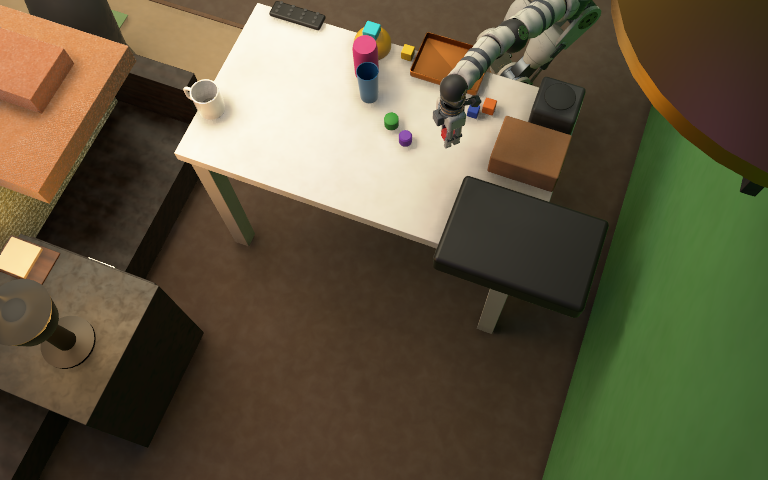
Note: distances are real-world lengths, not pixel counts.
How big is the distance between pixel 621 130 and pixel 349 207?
1.463 m

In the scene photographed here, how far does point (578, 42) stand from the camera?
126.71 inches

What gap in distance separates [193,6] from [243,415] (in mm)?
1872

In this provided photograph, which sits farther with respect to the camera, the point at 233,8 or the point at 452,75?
the point at 233,8

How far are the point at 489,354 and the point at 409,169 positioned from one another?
0.882m

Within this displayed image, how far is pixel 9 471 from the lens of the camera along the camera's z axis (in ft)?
7.810

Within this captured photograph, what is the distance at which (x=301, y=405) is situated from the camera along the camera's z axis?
8.707ft

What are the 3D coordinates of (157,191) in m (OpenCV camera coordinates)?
(-0.847, -0.181, 2.751)

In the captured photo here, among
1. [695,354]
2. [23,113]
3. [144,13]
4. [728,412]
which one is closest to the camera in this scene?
[728,412]

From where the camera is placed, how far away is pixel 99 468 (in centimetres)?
259.0

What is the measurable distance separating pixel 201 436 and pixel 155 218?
0.810m

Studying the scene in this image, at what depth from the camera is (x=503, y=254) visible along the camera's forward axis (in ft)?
6.489

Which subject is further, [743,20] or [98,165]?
[98,165]

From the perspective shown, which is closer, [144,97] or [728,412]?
[728,412]

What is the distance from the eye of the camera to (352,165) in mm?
2183

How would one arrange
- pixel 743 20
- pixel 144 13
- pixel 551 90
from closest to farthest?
pixel 743 20, pixel 551 90, pixel 144 13

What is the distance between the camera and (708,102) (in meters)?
0.916

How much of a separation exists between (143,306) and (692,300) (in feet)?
5.104

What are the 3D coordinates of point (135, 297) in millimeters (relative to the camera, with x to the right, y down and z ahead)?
(-759, 176, 2245)

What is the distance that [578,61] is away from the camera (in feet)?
10.436

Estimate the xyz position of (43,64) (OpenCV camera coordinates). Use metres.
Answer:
(-1.044, -0.538, 2.254)

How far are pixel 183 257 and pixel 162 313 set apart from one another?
22.28 inches

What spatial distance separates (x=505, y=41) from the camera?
191.1 centimetres
